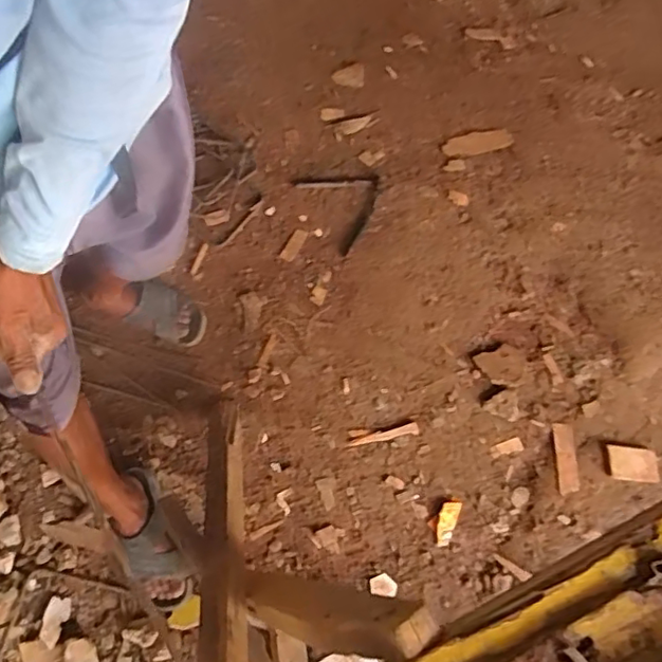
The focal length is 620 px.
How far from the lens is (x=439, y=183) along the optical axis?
4.879 feet

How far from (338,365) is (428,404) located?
203 mm

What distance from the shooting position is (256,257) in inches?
55.23

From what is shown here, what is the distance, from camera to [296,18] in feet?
5.560

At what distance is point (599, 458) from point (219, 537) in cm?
79.6

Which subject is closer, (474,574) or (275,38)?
(474,574)

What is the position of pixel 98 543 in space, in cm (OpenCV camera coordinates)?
(-44.9, 40.9, 116.8)

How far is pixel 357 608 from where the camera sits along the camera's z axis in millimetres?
508

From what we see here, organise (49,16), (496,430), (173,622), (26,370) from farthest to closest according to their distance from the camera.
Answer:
(496,430)
(173,622)
(26,370)
(49,16)

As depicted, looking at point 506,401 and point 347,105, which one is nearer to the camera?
point 506,401

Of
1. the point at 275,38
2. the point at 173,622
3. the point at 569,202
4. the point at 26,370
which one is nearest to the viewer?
the point at 26,370

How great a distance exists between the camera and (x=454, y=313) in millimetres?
1380

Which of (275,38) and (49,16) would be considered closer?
(49,16)

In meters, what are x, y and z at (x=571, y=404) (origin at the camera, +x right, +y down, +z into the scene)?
(0.488, 0.150, 1.314)

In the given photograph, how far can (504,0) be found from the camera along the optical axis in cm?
178.8

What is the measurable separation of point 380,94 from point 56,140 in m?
1.284

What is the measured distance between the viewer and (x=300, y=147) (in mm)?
1514

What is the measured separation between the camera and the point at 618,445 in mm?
1279

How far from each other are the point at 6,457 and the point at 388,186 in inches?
40.06

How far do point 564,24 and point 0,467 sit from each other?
178.6cm

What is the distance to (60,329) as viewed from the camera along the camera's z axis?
0.523m

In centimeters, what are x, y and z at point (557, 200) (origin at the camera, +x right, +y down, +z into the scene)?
(51.6, -30.0, 146.7)

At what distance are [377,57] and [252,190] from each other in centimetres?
53.4
